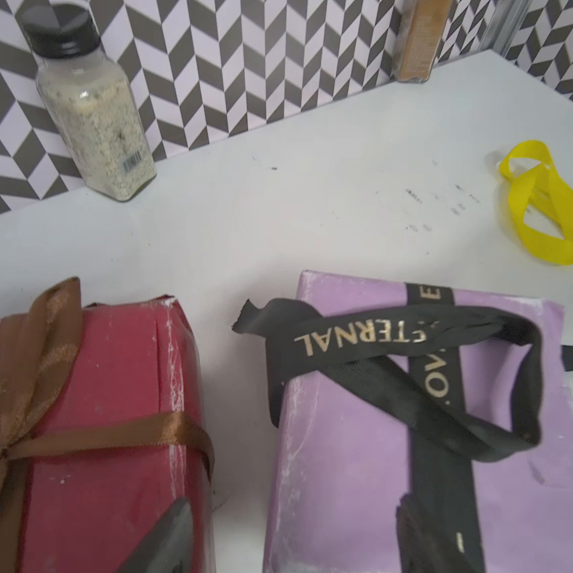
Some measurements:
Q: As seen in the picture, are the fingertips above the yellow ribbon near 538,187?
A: no
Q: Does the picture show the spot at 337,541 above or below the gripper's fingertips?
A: below
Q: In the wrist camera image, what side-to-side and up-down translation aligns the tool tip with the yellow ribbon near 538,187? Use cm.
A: right 27.3, up 4.1
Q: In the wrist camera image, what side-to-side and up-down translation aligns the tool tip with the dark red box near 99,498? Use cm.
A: left 6.5, down 2.6
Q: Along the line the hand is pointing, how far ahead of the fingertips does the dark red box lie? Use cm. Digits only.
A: 1.9
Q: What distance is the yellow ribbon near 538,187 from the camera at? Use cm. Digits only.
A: 34.1
